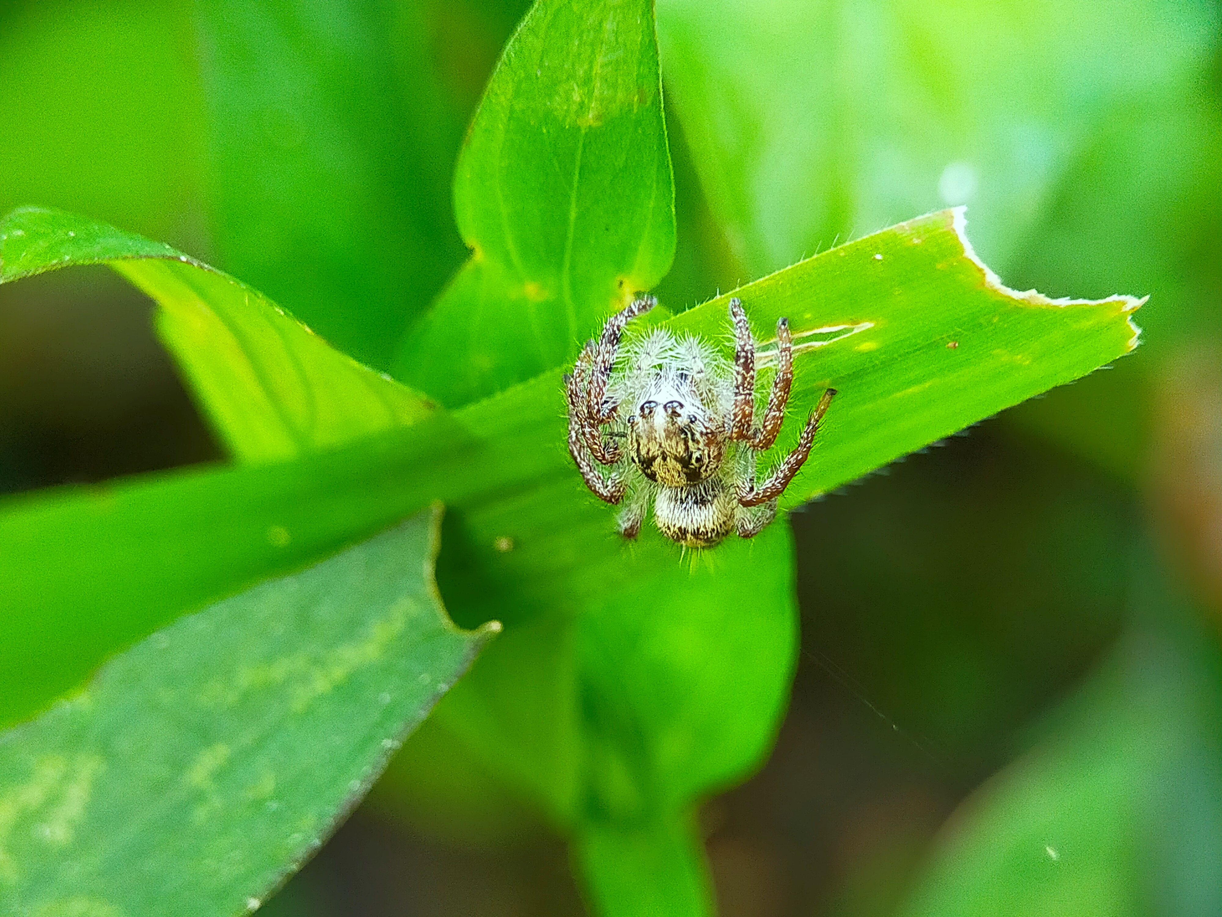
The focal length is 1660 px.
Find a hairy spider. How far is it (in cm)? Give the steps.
Position in the image: (682, 428)
Opposite edges: (575, 367), (782, 489)
Apparent span = √((782 - 575)² + (489 - 367)²) = 240 px
Physical span ≈ 1.2 cm
Distance from the camera = focal length · physical span / apparent span = 1660 · 1.2 / 240 = 8.3 cm
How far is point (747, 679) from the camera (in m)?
0.086
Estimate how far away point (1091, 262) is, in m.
0.107
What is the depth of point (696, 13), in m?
0.085
